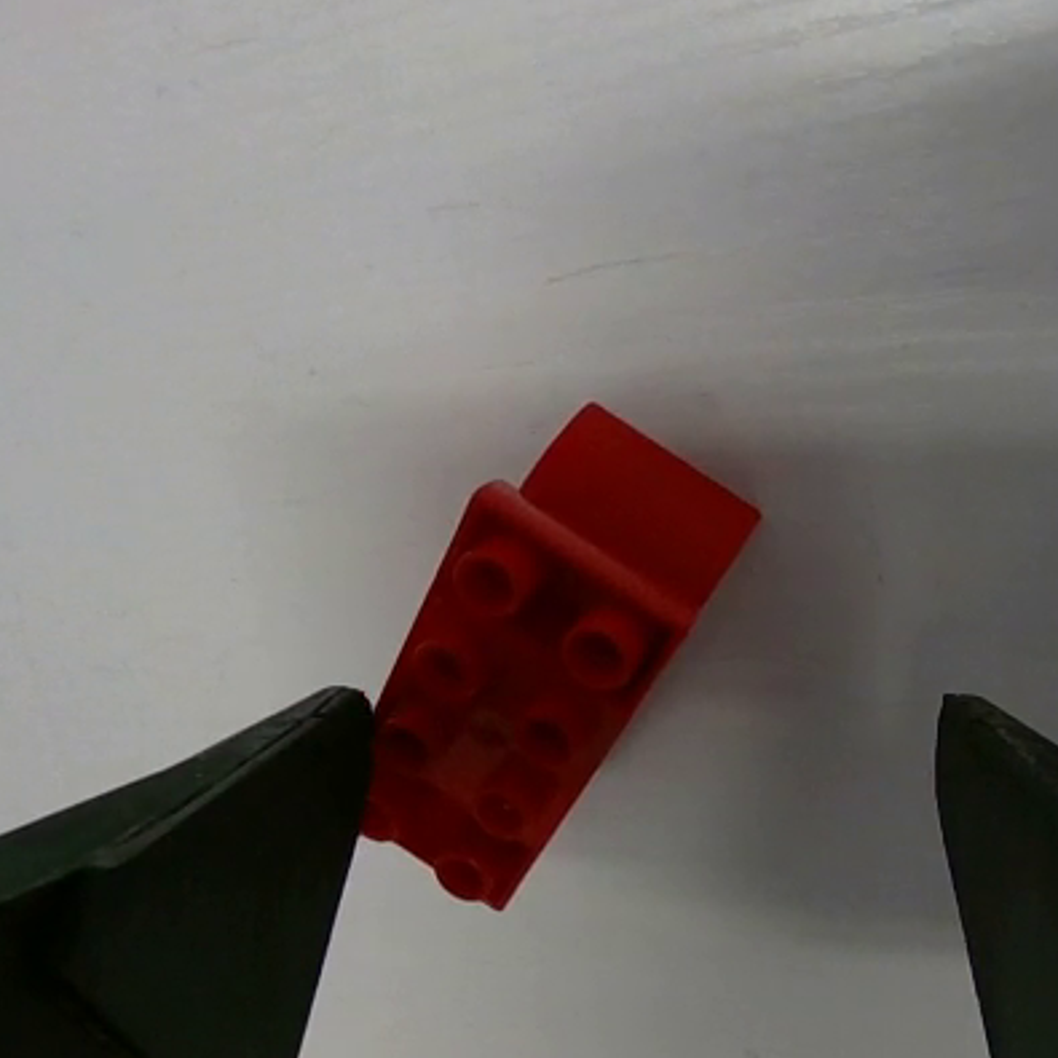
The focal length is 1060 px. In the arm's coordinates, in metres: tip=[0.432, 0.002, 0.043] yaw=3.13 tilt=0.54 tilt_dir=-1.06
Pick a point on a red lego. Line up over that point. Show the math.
Red lego: pixel (574, 582)
Going straight down, the gripper lands at: (649, 717)
Offset right in the picture: about -0.006 m
Offset up in the picture: about 0.025 m
Picture right, in the arm's axes = (cos(yaw), sin(yaw)) = (cos(3.13), sin(3.13)) = (-1.000, 0.012)
Picture up, in the arm's axes = (-sin(yaw), cos(yaw)) = (-0.012, -1.000)
Move = offset right * picture right + offset up * picture up = -0.006 * (-1.000, 0.012) + 0.025 * (-0.012, -1.000) = (0.006, -0.025) m
Target = tip + move = (0.432, 0.002) + (0.006, -0.025) = (0.438, -0.023) m
Length of the move = sqrt(0.006^2 + (-0.025)^2) = 0.026 m
Lined up already (within 0.02 m)? 0.026 >= 0.02, so no
